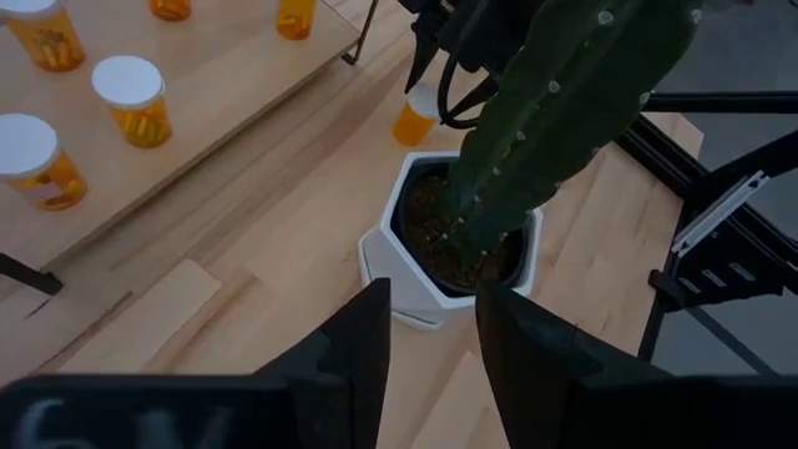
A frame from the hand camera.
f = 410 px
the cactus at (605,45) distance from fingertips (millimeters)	126
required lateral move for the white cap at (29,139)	left
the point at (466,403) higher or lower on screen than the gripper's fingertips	lower
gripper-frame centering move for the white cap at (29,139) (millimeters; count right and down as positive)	-255, -21
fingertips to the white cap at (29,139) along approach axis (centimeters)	16.9
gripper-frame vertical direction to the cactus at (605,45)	up
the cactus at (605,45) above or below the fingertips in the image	above
